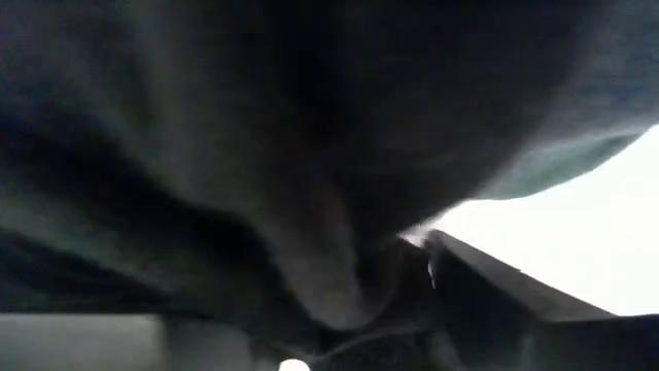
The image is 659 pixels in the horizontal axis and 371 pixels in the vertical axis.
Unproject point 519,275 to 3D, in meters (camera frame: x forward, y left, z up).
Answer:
(0.072, -0.041, -0.019)

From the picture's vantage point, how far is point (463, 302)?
0.08 meters

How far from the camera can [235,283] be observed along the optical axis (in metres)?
0.07

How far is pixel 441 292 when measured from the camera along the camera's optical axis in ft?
0.31

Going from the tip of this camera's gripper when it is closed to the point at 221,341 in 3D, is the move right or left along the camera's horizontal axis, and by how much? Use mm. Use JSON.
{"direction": "left", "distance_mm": 27}

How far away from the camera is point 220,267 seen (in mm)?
75

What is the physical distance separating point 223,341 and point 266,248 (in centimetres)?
2.7

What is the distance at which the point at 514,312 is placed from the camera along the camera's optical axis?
63mm

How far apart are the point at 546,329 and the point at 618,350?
0.01m

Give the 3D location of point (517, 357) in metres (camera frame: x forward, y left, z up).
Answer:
(0.063, -0.036, -0.032)

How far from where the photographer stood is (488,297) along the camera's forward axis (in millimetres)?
72

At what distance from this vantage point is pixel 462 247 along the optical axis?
0.09m

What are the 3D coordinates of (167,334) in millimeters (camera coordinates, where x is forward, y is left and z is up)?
(37, 18, -17)

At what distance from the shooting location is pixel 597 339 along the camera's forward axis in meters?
0.05

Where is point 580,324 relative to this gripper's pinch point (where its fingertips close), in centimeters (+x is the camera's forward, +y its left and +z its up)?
(-5.9, -2.7, -0.2)

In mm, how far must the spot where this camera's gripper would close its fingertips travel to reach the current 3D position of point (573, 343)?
65

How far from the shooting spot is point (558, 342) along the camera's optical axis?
5.3cm
